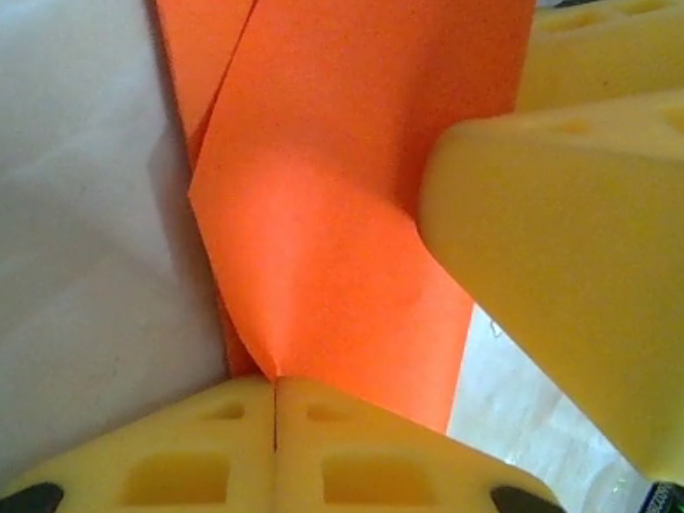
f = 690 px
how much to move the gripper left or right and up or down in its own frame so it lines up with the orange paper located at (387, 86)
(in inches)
right 0.5 in and up 1.7 in

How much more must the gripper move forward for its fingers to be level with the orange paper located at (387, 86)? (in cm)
approximately 1.0 cm

